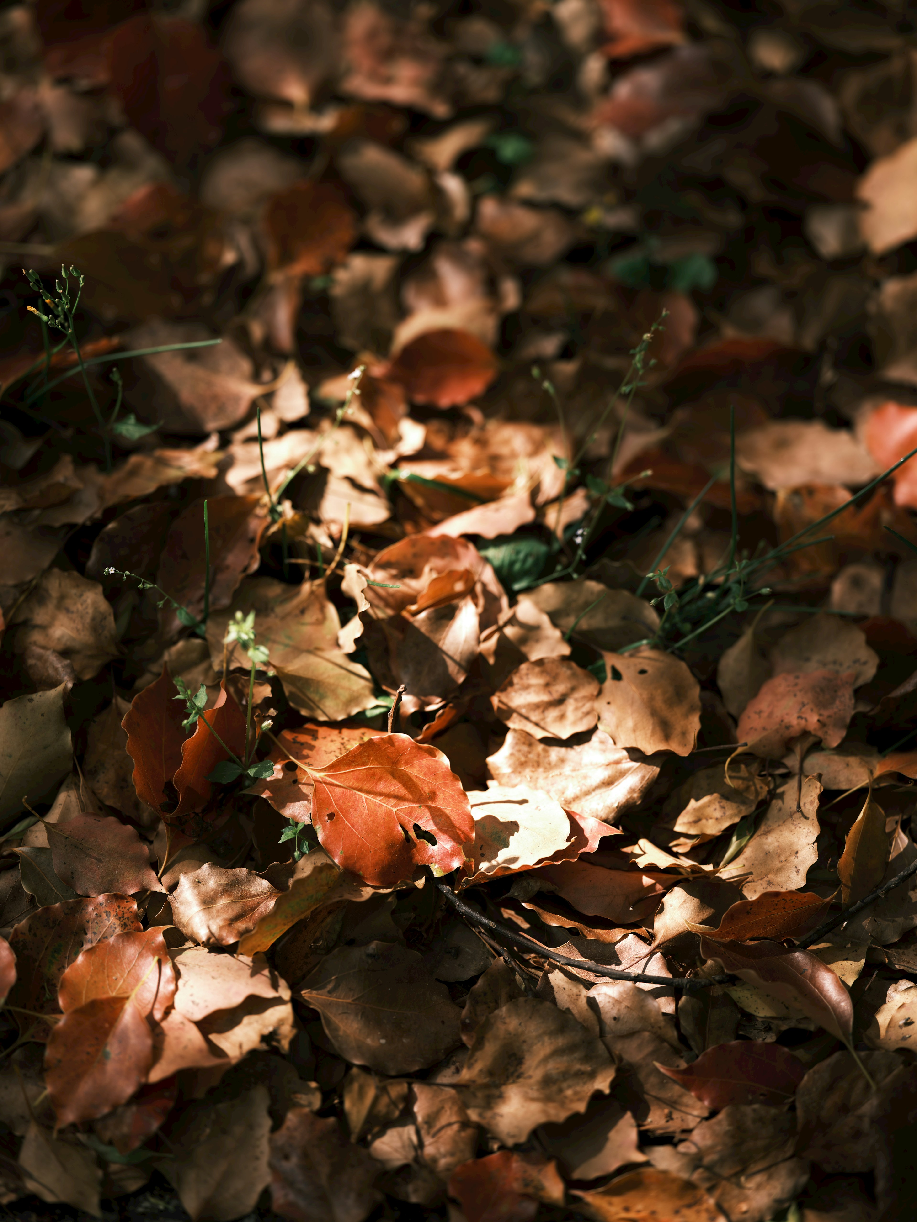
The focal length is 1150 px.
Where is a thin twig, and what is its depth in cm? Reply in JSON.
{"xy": [565, 958], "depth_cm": 43.6}
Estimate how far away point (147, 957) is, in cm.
41.9
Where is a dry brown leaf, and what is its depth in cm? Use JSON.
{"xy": [576, 772], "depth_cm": 46.5}
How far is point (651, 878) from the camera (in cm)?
44.9
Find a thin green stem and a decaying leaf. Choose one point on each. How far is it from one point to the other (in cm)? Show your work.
Thin green stem: pixel (733, 487), depth: about 47.9 cm
Decaying leaf: pixel (383, 1007), depth: about 42.3 cm
Offset across the image: about 24.4 cm
Depth offset = 47.9 - 42.3 = 5.6 cm
Distance = sqrt(offset across the image^2 + depth offset^2) = sqrt(24.4^2 + 5.6^2) = 25.0 cm
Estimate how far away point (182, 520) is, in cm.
51.0
